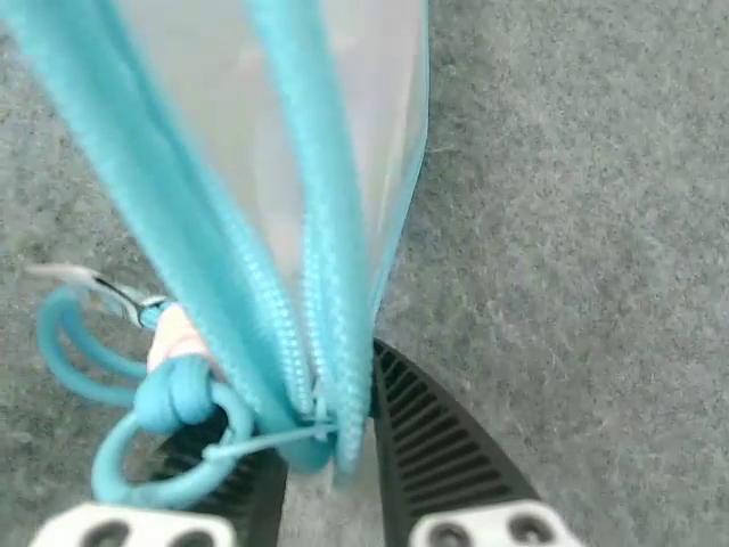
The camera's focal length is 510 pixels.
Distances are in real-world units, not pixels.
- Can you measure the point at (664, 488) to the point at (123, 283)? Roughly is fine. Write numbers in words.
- twenty-six centimetres
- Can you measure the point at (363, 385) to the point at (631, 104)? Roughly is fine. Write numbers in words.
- twenty-three centimetres
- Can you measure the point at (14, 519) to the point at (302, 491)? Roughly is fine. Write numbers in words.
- eleven centimetres
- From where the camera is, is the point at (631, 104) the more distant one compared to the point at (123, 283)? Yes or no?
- yes
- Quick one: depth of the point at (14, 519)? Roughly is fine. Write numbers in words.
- twenty centimetres
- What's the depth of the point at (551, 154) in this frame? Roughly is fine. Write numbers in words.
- twenty-six centimetres
